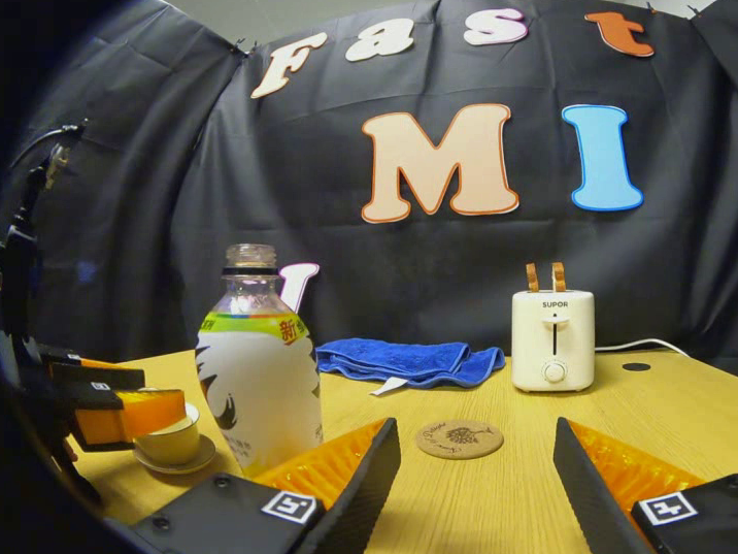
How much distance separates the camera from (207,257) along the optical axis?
2.804ft

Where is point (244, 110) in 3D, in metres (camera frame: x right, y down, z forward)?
(-0.449, -0.571, 0.877)

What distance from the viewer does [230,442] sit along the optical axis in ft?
0.36

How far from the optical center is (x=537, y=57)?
0.57 metres

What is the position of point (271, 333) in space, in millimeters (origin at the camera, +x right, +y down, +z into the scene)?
(-38, 23, 121)

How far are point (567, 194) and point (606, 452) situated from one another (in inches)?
22.91

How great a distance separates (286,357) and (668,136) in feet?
2.58

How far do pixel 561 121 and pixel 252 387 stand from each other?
732 mm

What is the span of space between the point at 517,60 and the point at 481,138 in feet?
1.01

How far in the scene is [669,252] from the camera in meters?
0.41

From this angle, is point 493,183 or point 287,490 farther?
point 493,183

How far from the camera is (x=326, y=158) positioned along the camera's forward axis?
0.76 metres

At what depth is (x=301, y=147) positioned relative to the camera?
79.3 cm

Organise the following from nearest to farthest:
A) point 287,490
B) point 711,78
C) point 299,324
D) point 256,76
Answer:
point 287,490 < point 299,324 < point 711,78 < point 256,76

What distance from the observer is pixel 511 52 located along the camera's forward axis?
601 millimetres

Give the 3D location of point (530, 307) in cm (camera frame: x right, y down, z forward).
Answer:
(19.1, 4.3, 35.5)

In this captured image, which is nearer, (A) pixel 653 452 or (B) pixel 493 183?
(A) pixel 653 452

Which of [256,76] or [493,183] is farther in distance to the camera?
[256,76]

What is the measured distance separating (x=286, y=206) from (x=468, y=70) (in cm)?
58.6

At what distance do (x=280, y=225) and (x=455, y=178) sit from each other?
44.1 cm

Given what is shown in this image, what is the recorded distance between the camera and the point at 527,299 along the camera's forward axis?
1.184 ft

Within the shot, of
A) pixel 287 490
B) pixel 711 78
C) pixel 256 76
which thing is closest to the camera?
pixel 287 490

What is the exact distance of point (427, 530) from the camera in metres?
0.14
